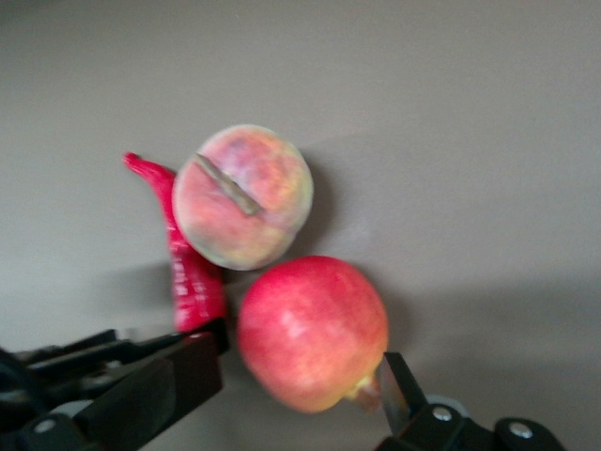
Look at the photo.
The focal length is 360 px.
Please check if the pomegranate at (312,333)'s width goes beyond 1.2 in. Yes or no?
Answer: Yes.
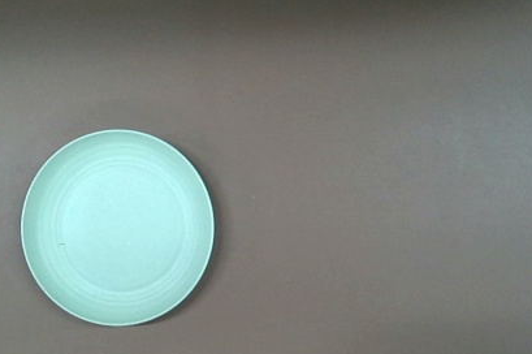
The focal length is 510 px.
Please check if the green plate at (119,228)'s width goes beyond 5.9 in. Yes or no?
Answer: Yes.
